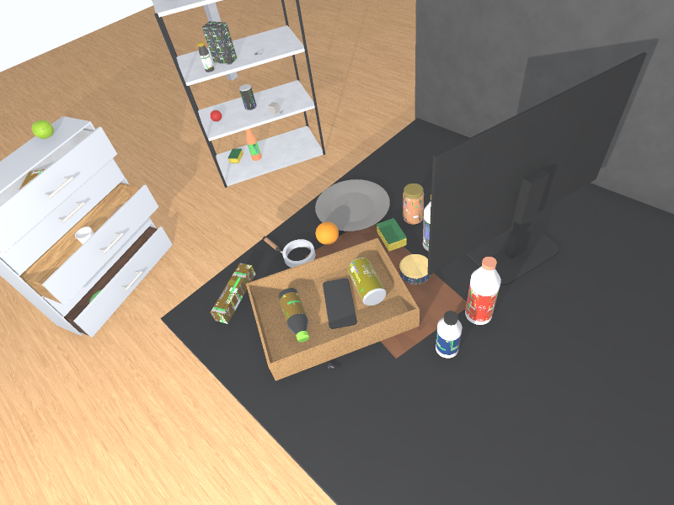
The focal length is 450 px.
Comparing how far the can located at (366, 281) and the spot at pixel (497, 137) are from the camera, the nearer is the spot at pixel (497, 137).
The estimated distance from the spot at pixel (423, 243) to the monitor located at (516, 174) is 35.4 centimetres.
The camera is separated from the monitor located at (516, 174) by 100.7 centimetres.
distance from the phone located at (339, 303) to the can located at (366, 281) is roughly 9.9 centimetres
Along the camera's viewing axis, the spot at pixel (584, 32) is 113.5 centimetres out.
